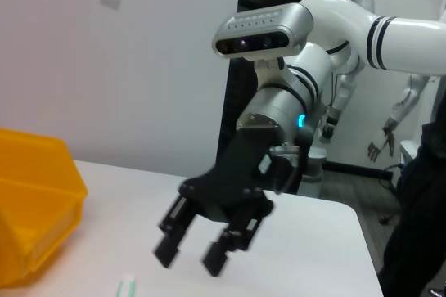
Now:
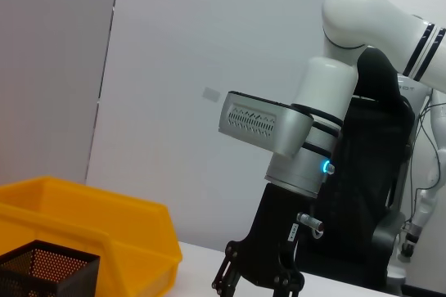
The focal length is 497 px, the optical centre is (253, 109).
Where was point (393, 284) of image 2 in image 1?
[314, 163]
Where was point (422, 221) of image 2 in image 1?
[342, 104]
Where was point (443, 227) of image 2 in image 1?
[361, 108]
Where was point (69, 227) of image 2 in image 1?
out of view
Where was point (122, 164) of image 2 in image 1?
[15, 83]
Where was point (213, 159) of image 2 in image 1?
[119, 73]
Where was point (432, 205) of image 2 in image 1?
[351, 89]
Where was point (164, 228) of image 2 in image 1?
[64, 163]
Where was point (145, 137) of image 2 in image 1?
[38, 53]
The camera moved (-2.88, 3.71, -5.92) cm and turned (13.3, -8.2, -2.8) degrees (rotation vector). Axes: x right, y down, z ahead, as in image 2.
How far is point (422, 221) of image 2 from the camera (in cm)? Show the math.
In image 1: (342, 104)
Lens distortion: small
Without the rotation = (342, 104) rotated by (-13.3, 8.2, 2.8) degrees = (419, 230)
Shift in y = 230 - 221 = 9 px, too small to triangulate
Depth ≈ 219.0 cm
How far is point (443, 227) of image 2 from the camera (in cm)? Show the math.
In image 1: (361, 108)
Lens distortion: small
Without the rotation = (361, 108) rotated by (-13.3, 8.2, 2.8) degrees = (440, 236)
Shift in y = 236 - 227 = 9 px, too small to triangulate
Depth ≈ 250.6 cm
